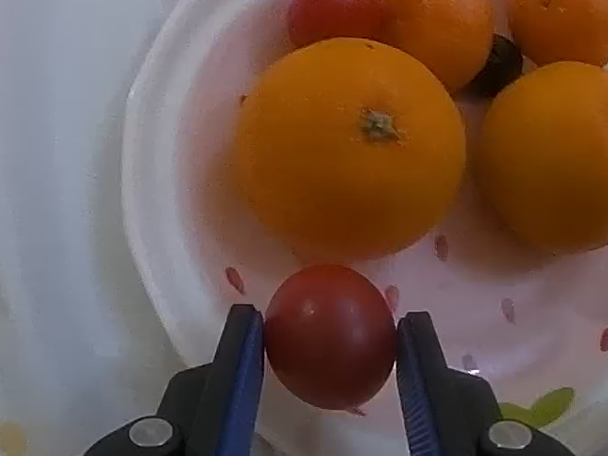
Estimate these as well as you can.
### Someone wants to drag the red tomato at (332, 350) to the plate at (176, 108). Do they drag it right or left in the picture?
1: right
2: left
2

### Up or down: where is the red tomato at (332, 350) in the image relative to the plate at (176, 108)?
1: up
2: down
2

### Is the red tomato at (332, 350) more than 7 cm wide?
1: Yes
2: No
2

